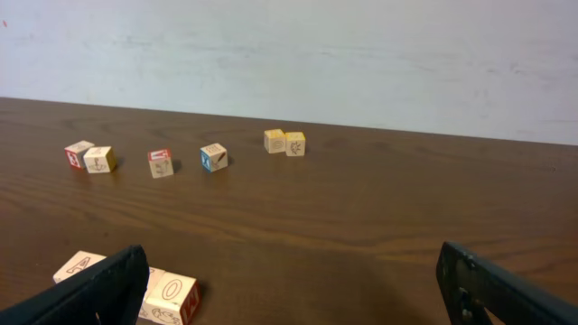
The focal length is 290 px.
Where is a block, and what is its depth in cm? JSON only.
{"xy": [77, 149], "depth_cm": 42.8}
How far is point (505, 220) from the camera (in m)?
0.364
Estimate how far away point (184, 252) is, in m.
0.305
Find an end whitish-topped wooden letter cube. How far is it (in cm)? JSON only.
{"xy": [99, 158], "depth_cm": 41.8}
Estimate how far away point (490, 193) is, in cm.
41.2
